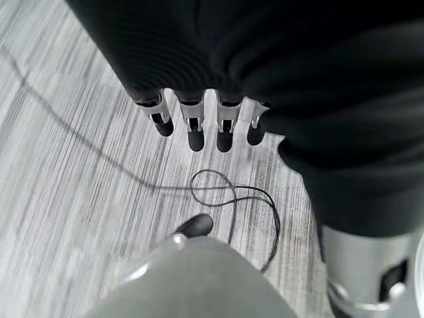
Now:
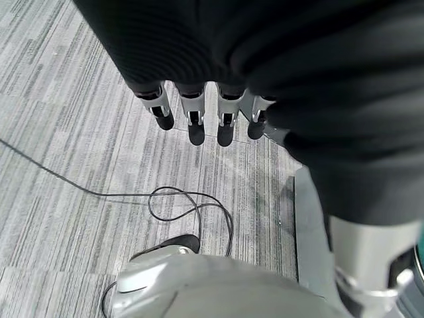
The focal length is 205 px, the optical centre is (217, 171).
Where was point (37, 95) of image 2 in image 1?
[95, 77]
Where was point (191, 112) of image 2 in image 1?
on the gripper
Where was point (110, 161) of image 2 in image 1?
[164, 151]
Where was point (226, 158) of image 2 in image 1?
hidden
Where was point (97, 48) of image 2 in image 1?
hidden
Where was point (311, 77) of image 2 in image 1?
on the gripper
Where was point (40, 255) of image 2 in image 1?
[102, 238]
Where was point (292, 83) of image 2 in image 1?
on the gripper
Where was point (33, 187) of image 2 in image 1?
[94, 172]
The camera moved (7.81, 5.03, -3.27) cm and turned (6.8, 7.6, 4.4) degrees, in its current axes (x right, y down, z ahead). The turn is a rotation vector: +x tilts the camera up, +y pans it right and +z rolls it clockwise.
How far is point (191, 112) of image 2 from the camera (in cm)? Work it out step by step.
Match in image 1: it moves with the camera, so can't triangulate
Estimated depth ~ 14.1 cm
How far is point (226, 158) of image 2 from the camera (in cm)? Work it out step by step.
Match in image 1: hidden, so can't triangulate
Estimated depth ~ 67.8 cm
